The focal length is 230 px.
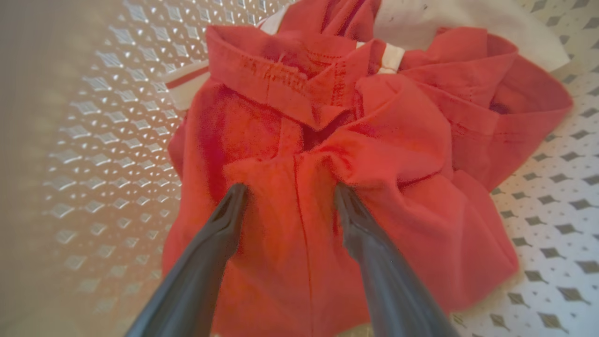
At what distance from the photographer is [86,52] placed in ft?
0.363
